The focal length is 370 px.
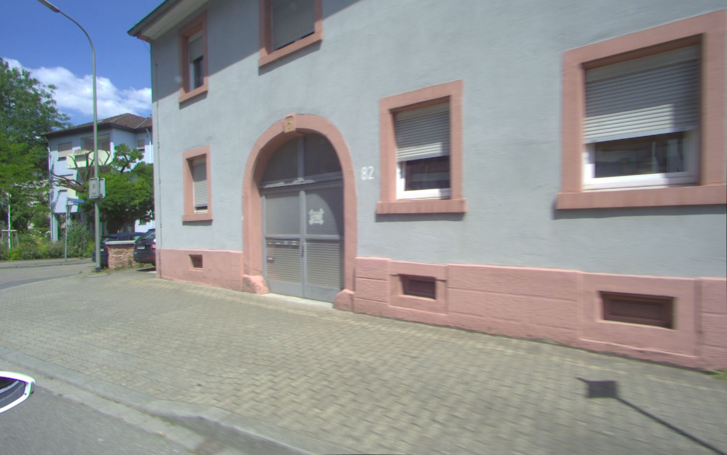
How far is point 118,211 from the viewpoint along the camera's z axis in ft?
79.6

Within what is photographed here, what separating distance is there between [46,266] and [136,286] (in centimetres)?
1102

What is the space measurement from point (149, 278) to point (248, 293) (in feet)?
15.0

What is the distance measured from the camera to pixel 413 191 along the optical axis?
5.82 m

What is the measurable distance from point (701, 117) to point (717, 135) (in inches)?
11.0

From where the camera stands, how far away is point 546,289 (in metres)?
4.33

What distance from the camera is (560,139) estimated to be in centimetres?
430

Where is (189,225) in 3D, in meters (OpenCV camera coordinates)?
(-4.57, -0.21, 9.74)

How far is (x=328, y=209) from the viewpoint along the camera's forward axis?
23.0ft

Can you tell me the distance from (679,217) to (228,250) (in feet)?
26.2

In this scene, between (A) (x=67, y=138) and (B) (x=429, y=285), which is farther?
(A) (x=67, y=138)

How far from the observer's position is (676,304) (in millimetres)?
3640

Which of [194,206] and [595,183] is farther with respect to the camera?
[194,206]

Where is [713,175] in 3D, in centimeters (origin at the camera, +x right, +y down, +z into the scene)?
(328, -53, 349)

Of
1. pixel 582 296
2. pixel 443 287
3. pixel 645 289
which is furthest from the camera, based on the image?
pixel 443 287

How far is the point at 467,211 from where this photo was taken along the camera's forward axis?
4961mm

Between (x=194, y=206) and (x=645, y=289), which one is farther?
(x=194, y=206)

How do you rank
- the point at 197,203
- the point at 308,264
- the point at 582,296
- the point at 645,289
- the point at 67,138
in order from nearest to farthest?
the point at 645,289, the point at 582,296, the point at 308,264, the point at 197,203, the point at 67,138

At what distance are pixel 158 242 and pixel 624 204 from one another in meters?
11.1

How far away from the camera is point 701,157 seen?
369 cm

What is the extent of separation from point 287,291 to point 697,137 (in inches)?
266

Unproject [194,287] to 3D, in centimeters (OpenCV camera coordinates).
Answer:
(-404, 122, 886)

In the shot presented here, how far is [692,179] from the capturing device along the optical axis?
12.4ft
